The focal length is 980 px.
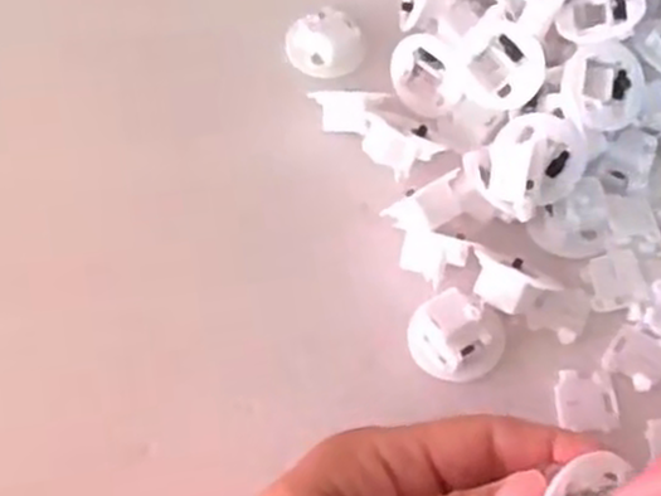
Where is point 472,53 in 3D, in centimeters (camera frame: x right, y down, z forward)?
(5.4, -7.3, 36.4)

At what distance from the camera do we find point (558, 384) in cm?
33.1

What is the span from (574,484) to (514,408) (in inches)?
2.98

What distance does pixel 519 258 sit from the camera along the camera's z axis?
35.0 centimetres

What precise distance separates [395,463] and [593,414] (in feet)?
0.283

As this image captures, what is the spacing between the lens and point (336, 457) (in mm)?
276

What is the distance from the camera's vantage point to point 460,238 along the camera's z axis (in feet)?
1.121

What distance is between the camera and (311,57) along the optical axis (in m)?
0.401

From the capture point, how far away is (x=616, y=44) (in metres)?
0.352

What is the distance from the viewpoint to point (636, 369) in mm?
334

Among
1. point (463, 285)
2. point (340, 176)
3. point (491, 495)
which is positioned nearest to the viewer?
point (491, 495)

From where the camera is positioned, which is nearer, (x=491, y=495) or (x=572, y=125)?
(x=491, y=495)

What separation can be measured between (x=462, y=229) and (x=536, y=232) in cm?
2.8

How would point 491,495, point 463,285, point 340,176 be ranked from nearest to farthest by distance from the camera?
point 491,495 → point 463,285 → point 340,176

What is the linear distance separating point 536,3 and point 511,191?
0.285 ft

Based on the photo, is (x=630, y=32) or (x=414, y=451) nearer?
(x=414, y=451)

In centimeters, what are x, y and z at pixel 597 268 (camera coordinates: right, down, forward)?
(9.6, 0.8, 34.9)

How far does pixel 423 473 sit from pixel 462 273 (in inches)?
3.37

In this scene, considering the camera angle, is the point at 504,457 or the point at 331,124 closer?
the point at 504,457

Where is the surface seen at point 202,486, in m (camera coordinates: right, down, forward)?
(-0.041, 0.077, 0.325)

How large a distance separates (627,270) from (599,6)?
0.101 m

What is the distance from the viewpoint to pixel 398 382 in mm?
337

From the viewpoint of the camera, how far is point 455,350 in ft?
1.084
